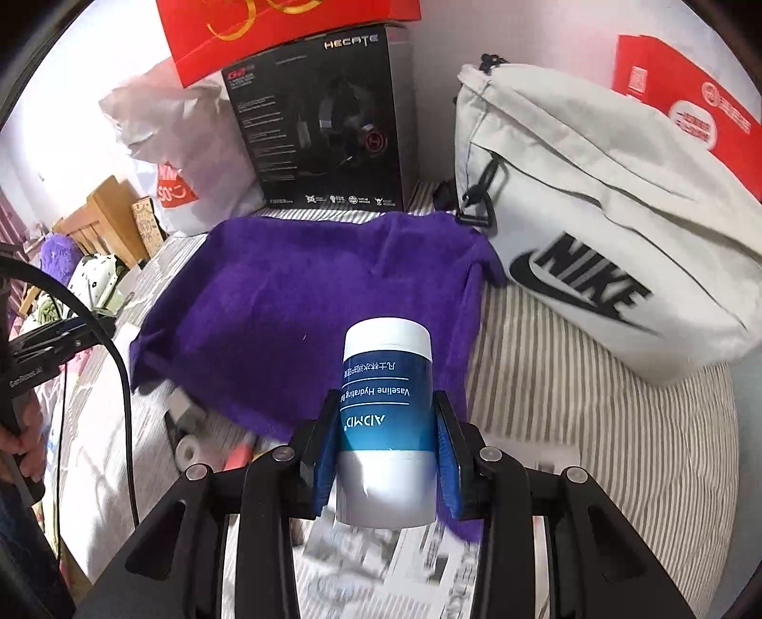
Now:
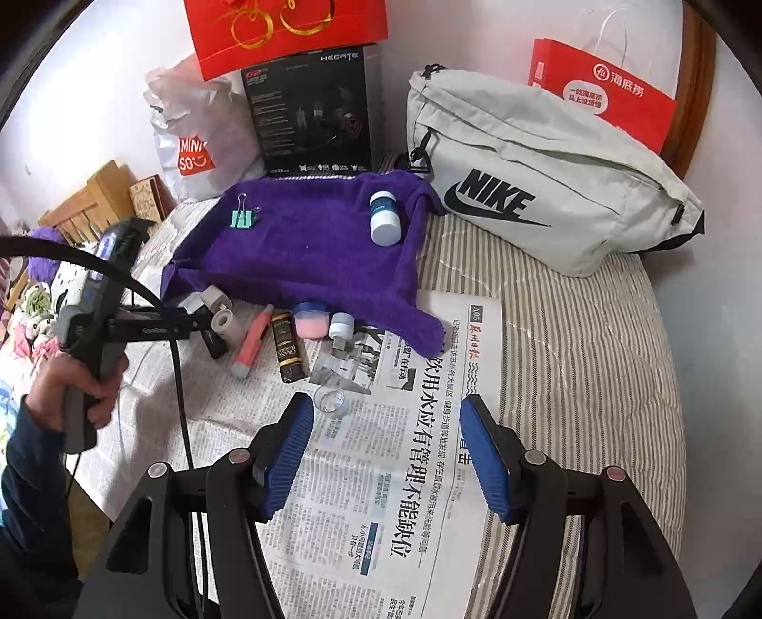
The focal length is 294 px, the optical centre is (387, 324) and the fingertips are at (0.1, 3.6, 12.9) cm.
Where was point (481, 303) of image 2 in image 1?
[554, 454]
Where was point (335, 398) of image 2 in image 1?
[337, 582]
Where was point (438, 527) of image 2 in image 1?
out of view
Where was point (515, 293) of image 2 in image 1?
[598, 419]
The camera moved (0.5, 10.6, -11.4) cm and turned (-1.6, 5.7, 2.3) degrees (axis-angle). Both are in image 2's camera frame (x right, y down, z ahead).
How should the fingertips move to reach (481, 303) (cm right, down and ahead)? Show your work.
Same point in image 1: (554, 454)
Lens distortion: too large to triangulate
Depth by eye: about 29.3 cm
Right of the camera: about 9.7 cm
Down from the camera: about -2.2 cm
Offset = (right, down, depth) - fingertips = (9.7, -2.2, 29.3) - (0.1, 3.6, 12.9) = (9.6, -5.8, 16.4) cm
Between the fingers? no
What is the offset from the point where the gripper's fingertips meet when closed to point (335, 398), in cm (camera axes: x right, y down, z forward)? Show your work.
Same point in image 1: (337, 582)
Lens distortion: too large to triangulate
Depth by eye: about 25.6 cm
Right of the camera: about -4.6 cm
Down from the camera: about 6.7 cm
Offset = (right, down, depth) - fingertips = (-4.6, 6.7, 25.6) - (0.1, 3.6, 12.9) = (-4.7, 3.1, 12.7) cm
Between the fingers? no
